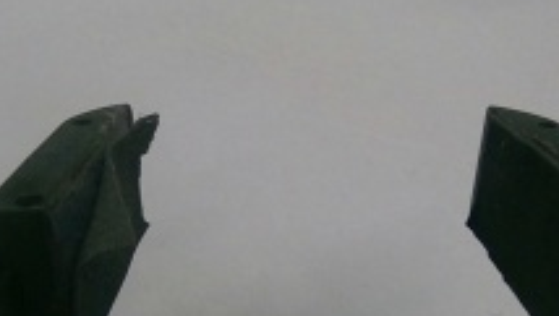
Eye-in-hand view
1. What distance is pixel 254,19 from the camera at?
Somewhere near 23.8 cm.
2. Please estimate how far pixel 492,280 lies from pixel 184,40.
About 14.0 cm.
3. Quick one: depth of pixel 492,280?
16.3 cm, roughly.
